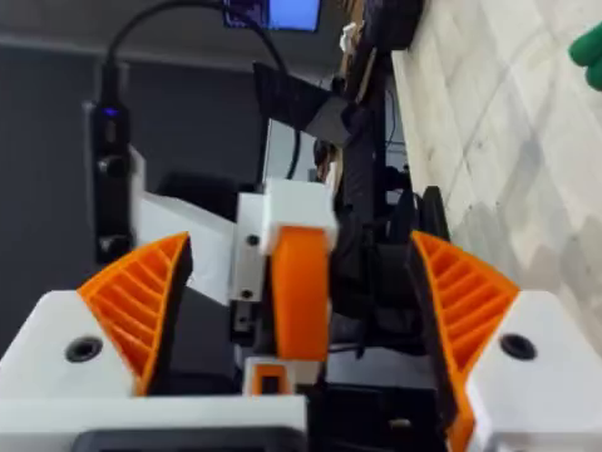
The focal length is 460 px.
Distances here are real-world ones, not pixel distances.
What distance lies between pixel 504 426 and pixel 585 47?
0.735 feet

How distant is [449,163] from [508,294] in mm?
370

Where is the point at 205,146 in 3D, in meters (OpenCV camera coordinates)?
(-0.657, -0.545, 3.108)

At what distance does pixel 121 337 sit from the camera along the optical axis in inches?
4.88

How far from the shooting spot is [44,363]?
0.110 m

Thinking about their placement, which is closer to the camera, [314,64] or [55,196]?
[55,196]

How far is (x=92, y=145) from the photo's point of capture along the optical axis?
0.314m

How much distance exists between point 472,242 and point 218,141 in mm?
2890

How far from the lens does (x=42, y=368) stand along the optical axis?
109 millimetres

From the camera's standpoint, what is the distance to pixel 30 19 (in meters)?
3.374

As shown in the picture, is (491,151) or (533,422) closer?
(533,422)

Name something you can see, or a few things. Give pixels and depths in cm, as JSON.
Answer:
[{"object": "white holder", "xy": [282, 215], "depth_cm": 22.9}]

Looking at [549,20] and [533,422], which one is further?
[549,20]

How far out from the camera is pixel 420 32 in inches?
24.88

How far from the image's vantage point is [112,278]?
14.7 cm

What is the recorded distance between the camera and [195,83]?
3.428m

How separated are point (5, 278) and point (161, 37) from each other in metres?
2.048

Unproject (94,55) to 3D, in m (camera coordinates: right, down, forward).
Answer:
(-1.617, -1.333, 3.522)
